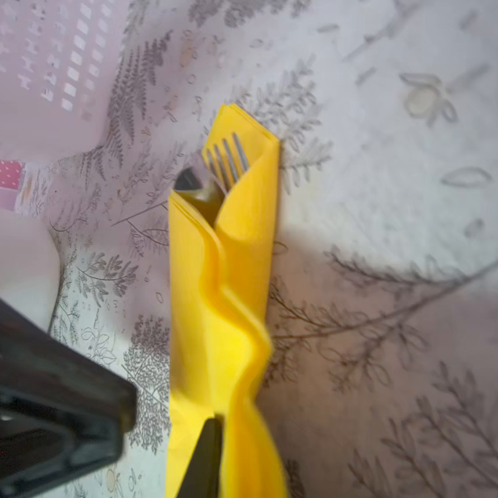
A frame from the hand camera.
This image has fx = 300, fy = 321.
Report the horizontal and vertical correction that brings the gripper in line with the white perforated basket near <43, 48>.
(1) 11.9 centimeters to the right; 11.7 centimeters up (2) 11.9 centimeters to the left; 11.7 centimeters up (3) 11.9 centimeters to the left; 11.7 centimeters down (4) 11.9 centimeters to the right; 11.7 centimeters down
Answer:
2
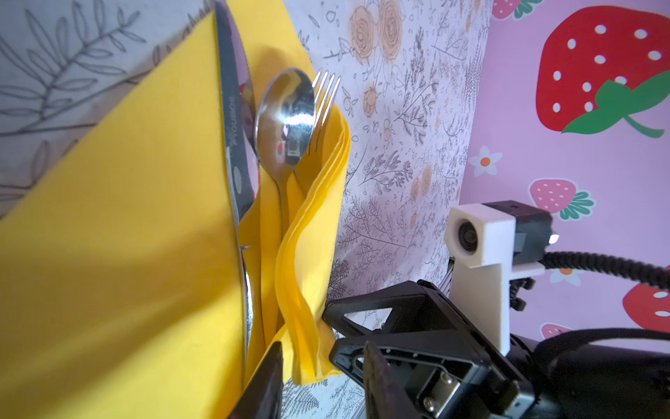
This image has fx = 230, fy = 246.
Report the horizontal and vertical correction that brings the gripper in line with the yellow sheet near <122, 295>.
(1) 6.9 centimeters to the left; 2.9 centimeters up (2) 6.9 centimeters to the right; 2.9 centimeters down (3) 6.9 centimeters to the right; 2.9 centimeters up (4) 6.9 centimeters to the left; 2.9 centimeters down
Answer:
1
